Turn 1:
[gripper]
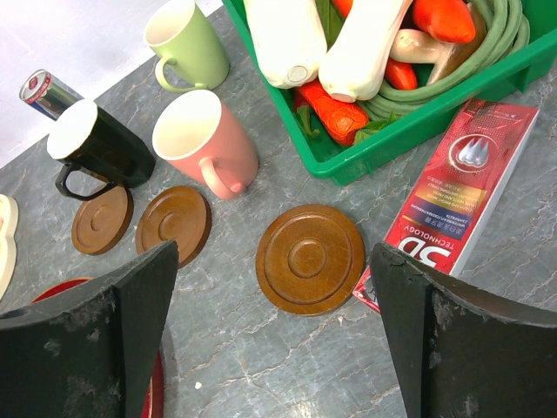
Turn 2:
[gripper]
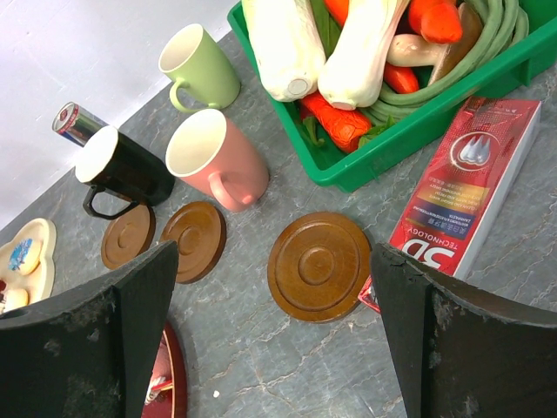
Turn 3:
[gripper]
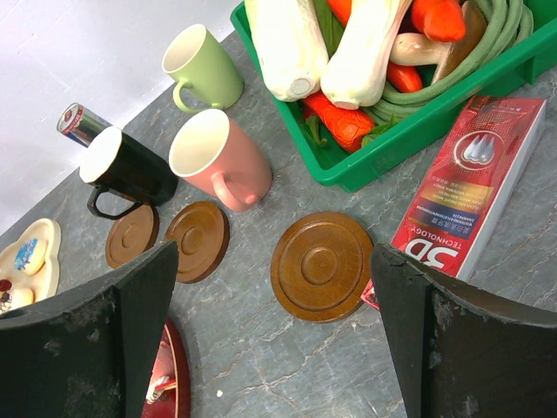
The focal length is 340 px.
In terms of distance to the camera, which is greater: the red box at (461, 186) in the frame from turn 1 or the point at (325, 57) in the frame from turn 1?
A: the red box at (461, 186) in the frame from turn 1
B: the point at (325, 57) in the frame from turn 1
B
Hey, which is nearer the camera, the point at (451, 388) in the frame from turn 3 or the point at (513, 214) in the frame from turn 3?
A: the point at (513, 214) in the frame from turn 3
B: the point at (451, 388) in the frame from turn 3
B
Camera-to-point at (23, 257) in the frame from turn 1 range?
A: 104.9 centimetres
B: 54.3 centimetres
B
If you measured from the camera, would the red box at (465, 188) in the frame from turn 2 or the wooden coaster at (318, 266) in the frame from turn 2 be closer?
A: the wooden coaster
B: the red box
B
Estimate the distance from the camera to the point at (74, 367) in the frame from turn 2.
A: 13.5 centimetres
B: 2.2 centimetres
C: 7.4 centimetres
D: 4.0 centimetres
C
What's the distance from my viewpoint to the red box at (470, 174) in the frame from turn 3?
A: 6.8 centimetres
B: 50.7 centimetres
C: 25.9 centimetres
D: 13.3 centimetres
C
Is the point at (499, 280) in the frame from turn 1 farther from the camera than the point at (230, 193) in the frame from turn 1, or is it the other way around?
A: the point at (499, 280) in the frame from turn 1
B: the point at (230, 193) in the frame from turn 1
B
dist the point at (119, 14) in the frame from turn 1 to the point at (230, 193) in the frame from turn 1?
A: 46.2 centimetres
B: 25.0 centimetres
A
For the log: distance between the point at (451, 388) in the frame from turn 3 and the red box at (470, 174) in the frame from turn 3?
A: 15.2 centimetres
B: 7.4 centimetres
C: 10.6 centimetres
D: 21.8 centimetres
D
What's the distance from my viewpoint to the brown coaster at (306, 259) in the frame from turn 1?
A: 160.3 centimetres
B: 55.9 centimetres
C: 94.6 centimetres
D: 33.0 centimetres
D
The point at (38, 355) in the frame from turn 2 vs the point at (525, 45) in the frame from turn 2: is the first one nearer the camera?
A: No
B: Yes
B
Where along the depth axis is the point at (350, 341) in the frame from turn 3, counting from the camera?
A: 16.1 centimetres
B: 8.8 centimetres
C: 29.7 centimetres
C
